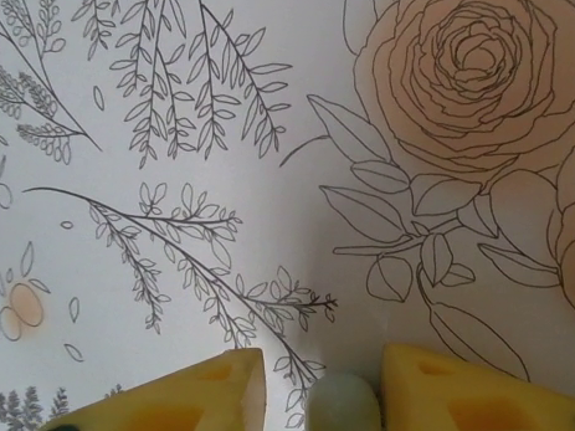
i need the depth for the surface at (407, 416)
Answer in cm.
About 7.3 cm

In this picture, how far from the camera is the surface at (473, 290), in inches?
About 3.3 in

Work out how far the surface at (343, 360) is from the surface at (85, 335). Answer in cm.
About 7.1 cm

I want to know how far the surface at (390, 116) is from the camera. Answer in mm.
About 85 mm

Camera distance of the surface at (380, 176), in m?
About 0.088 m

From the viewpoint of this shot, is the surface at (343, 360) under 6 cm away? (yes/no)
No

